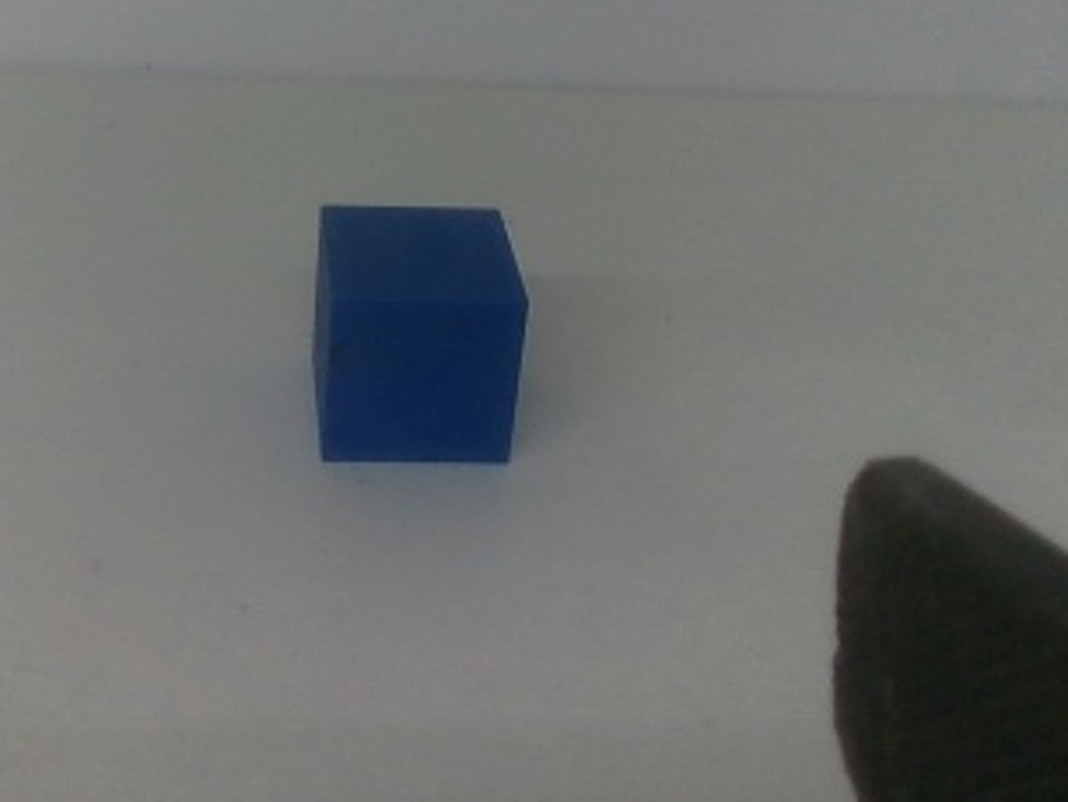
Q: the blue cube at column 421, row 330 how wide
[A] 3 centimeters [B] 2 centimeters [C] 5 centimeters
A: C
